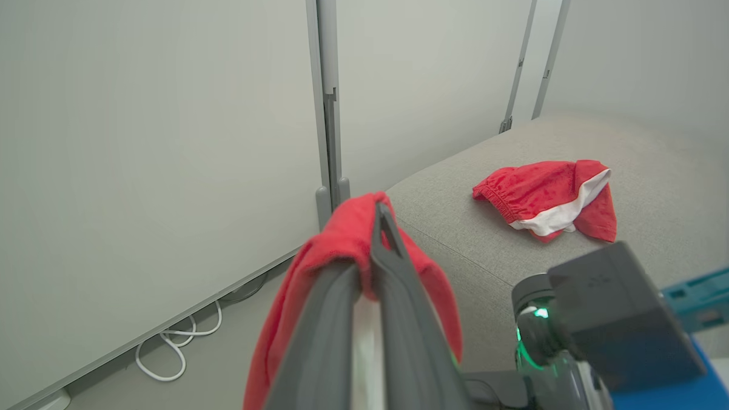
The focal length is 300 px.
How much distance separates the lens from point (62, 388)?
0.601m

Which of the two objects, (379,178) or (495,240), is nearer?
(495,240)

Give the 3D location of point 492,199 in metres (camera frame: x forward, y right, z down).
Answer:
(0.456, 0.202, -0.009)

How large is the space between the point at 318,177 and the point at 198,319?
472mm

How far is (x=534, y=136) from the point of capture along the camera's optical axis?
2.581 ft

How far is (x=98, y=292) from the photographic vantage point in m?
0.551

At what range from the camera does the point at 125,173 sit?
1.661 ft

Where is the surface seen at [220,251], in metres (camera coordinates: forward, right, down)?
(0.696, -0.332, 0.107)

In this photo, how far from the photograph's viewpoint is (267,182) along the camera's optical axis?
708 mm

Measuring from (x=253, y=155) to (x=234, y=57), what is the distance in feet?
0.656

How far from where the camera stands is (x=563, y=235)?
439mm

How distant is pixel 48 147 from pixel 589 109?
1614 mm

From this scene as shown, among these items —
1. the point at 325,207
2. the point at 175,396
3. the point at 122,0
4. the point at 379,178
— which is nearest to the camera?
the point at 122,0

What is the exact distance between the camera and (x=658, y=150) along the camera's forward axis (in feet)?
2.300

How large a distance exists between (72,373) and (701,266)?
110.3 cm

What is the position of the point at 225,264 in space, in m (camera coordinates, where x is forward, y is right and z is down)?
(0.719, -0.331, 0.141)

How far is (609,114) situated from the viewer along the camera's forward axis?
1.072m

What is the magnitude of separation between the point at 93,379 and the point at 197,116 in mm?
617

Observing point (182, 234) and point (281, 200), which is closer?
point (182, 234)

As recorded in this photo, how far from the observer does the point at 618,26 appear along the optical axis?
978mm

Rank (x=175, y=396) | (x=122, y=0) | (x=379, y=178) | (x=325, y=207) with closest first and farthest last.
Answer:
1. (x=122, y=0)
2. (x=175, y=396)
3. (x=325, y=207)
4. (x=379, y=178)

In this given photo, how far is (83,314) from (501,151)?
939 millimetres

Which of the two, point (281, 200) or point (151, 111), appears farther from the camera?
point (281, 200)
